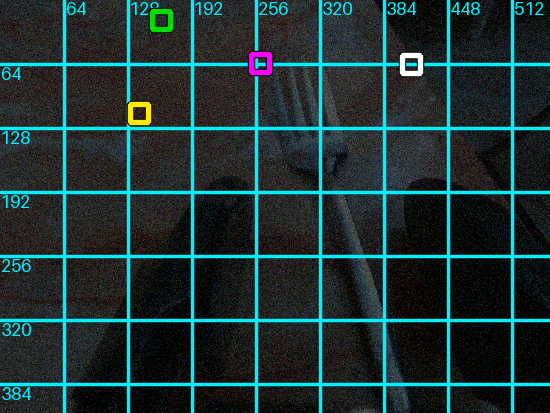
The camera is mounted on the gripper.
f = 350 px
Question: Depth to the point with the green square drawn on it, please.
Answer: 21.5 cm

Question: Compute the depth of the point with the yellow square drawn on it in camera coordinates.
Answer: 15.5 cm

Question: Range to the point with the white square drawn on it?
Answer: 15.5 cm

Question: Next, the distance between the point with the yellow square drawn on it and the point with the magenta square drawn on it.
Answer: 6.2 cm

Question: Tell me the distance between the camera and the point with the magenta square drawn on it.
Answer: 17.0 cm

